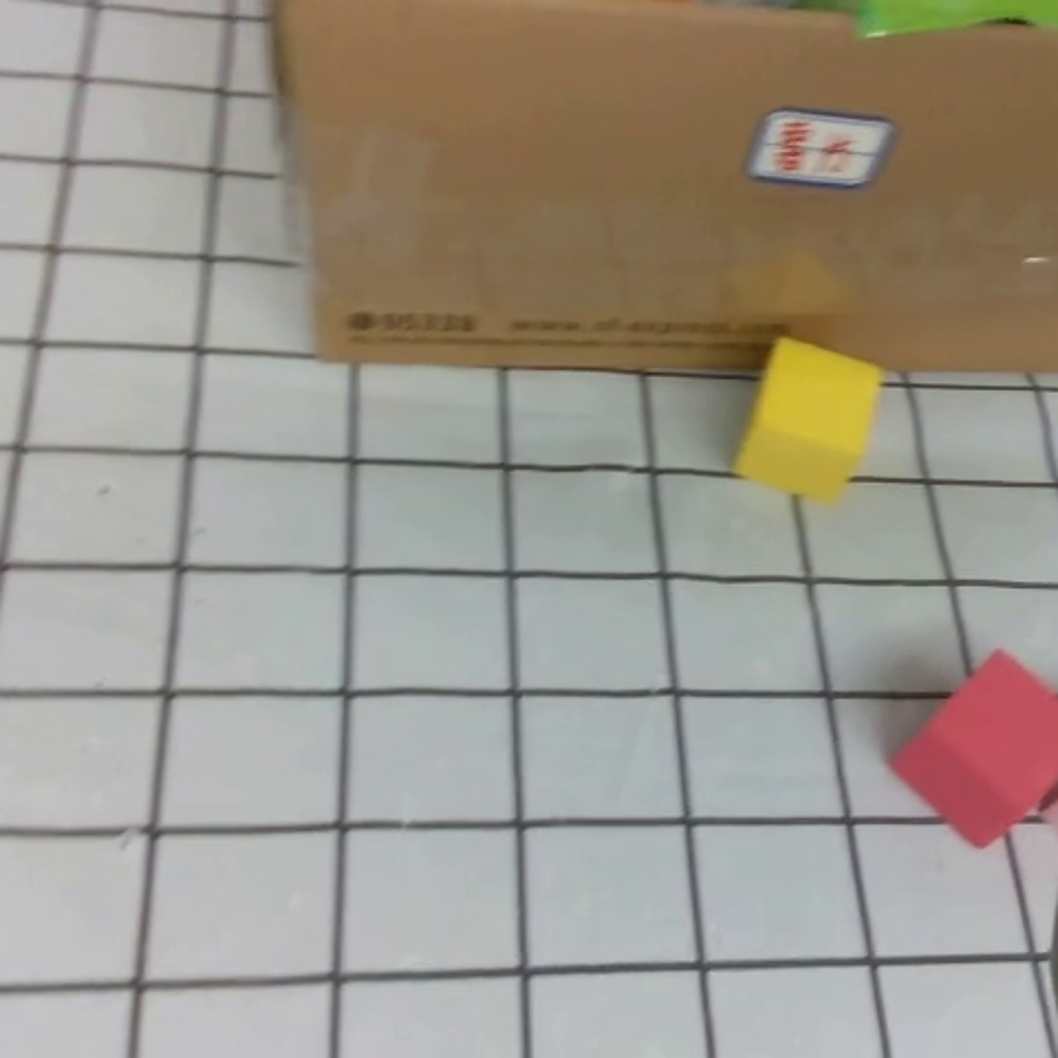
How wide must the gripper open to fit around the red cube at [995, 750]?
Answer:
about 1.9 inches
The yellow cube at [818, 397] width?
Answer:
about 1.4 inches
